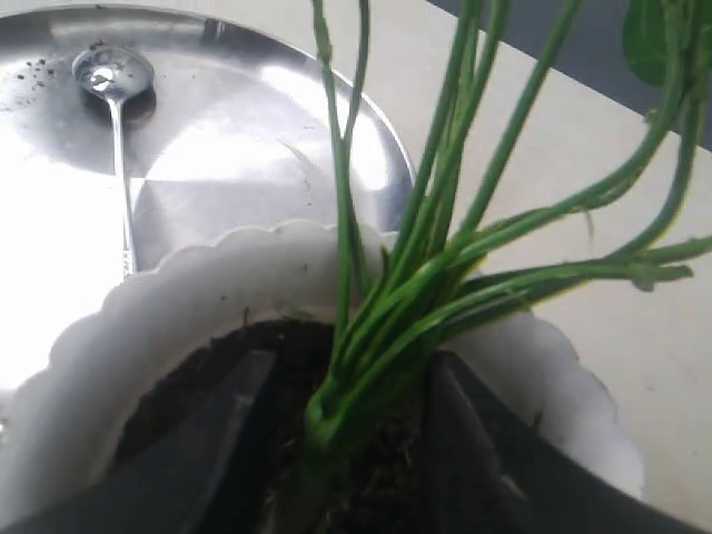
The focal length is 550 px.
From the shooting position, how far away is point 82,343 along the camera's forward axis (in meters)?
0.118

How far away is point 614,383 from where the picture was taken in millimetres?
247

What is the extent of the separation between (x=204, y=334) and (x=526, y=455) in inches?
3.56

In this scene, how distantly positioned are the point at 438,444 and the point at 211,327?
68mm

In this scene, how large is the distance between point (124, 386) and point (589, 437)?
0.107 m

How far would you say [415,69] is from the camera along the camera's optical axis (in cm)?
38.4

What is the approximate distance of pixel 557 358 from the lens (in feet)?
0.460

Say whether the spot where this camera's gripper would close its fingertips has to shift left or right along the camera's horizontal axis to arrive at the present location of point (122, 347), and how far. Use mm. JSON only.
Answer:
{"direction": "left", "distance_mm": 51}

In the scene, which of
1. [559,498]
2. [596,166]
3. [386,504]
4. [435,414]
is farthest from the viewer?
[596,166]

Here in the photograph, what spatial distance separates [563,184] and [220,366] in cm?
25.8

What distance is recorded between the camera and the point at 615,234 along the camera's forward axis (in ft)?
1.032

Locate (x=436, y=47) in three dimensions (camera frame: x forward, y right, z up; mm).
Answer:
(408, 61, 146)

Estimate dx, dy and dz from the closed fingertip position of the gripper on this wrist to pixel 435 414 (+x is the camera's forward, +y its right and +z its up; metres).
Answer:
(-0.013, 0.016, -0.001)

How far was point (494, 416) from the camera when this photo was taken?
89 mm

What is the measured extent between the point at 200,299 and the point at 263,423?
0.047 metres

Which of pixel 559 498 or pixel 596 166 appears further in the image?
pixel 596 166

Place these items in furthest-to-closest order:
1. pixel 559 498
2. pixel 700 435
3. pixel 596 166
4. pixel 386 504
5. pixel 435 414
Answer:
pixel 596 166
pixel 700 435
pixel 386 504
pixel 435 414
pixel 559 498

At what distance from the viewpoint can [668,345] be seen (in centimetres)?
26.8

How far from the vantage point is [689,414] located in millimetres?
245

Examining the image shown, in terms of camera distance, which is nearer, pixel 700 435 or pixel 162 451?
pixel 162 451

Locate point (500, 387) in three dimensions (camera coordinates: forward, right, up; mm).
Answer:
(141, 37, -37)

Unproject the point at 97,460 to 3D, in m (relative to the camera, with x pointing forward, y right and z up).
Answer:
(0.115, -0.053, -0.045)

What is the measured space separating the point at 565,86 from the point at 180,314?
0.367 m

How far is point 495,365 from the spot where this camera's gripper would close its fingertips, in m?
0.043

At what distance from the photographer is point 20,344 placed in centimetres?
19.5

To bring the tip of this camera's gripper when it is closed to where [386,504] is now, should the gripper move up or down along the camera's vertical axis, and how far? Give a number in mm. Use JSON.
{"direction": "down", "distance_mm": 33}

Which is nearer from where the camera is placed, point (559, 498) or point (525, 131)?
point (559, 498)
